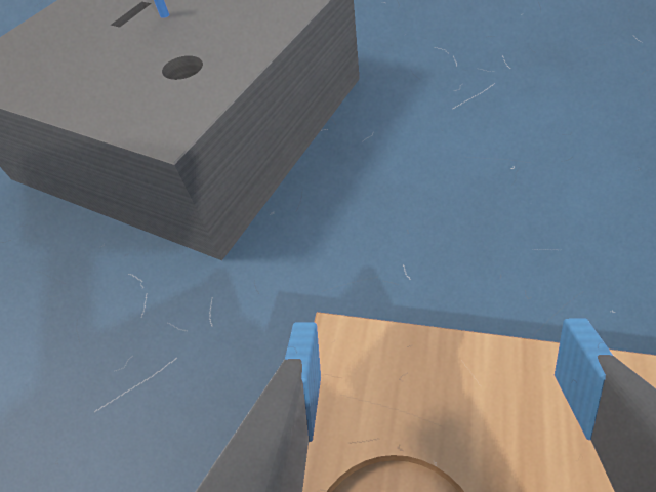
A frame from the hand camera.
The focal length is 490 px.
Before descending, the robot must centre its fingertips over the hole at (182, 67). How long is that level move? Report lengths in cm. 16.1
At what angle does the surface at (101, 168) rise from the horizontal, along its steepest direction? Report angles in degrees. 90
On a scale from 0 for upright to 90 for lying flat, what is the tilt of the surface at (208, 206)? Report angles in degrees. 0
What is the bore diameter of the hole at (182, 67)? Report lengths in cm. 1.7
